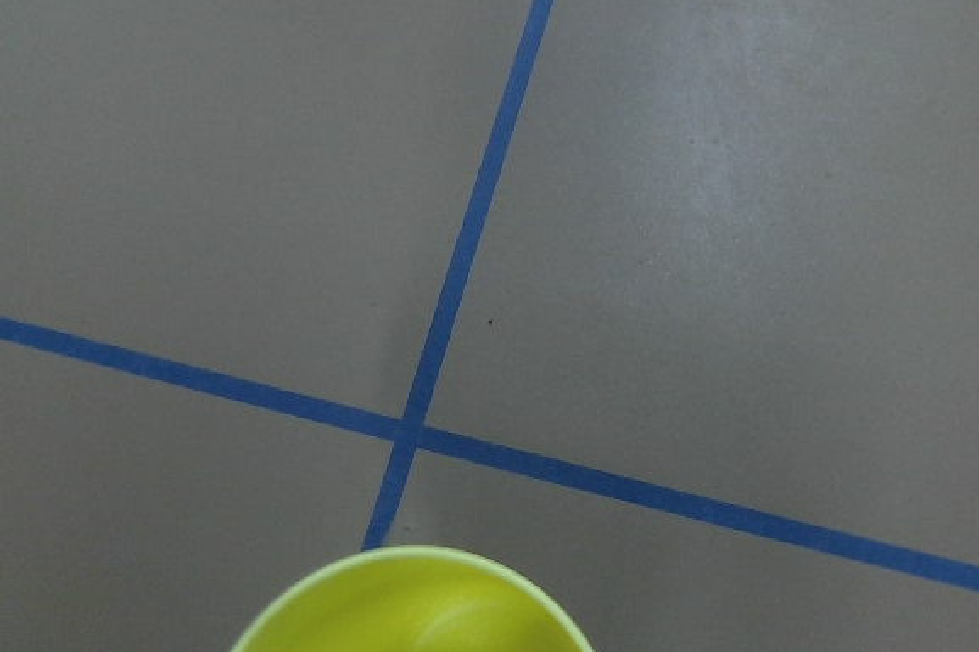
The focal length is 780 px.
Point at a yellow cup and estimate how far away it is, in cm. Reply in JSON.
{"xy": [404, 630], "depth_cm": 20.5}
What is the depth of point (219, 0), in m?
0.40
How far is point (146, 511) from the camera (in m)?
0.33
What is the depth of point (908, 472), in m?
0.34
